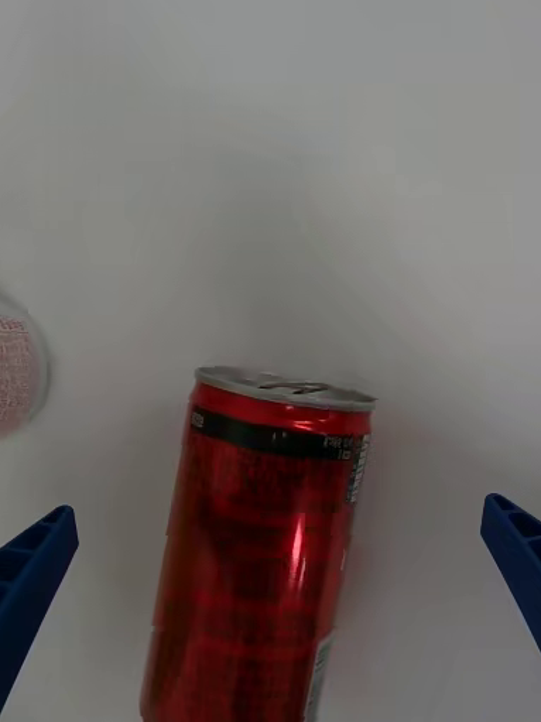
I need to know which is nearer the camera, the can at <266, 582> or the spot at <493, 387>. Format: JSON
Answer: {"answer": "can at <266, 582>"}
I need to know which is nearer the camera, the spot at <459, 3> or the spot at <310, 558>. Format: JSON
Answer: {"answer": "spot at <310, 558>"}
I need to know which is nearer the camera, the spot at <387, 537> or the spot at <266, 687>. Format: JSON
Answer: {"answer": "spot at <266, 687>"}
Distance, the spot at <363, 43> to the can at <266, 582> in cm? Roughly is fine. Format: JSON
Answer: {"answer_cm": 17}
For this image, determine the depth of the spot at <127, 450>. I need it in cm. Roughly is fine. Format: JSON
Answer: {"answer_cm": 20}
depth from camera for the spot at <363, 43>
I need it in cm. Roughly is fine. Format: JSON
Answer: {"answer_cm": 18}
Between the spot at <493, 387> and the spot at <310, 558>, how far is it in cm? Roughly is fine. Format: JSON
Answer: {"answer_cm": 8}
